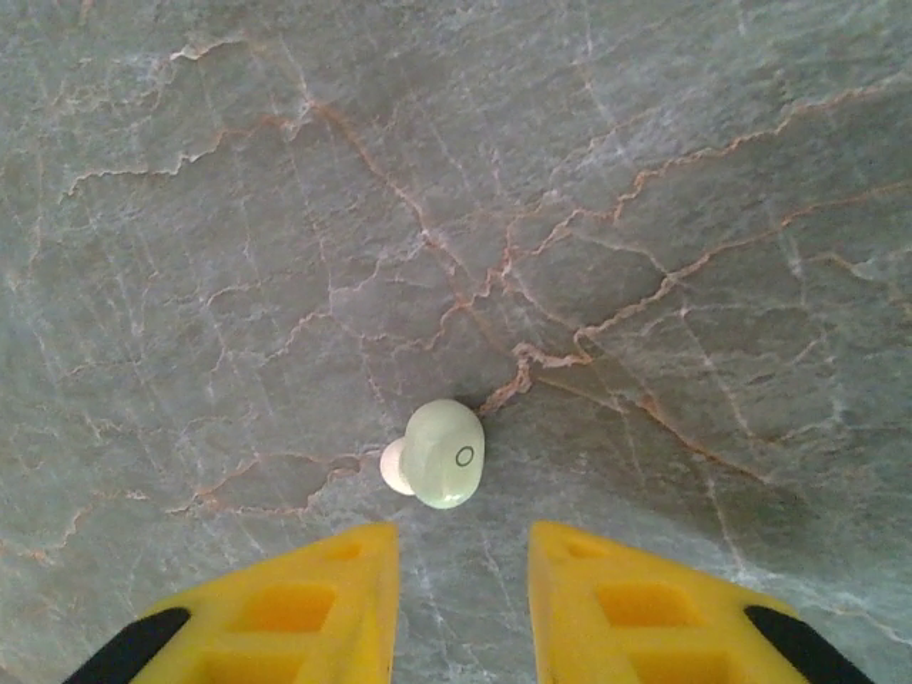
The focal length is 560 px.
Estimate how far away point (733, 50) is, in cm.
7.4
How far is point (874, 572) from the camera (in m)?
0.085
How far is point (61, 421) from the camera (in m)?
0.207
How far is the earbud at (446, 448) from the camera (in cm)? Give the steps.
Physical size ≈ 2.1 cm
Endpoints: (409, 495), (473, 415)
Apparent size = sqrt((473 - 409)^2 + (495 - 415)^2) = 102 px
Distance = focal length * physical size / apparent size = 560 * 2.1 / 102 = 11.5 cm
